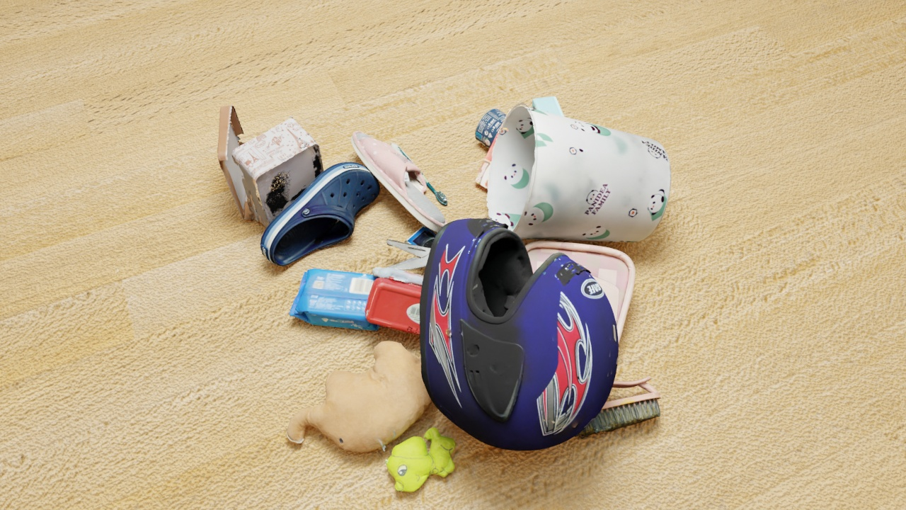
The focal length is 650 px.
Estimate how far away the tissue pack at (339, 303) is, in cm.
107.6
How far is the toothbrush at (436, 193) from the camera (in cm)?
126.3
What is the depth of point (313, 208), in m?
1.09
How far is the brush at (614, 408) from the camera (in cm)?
97.6
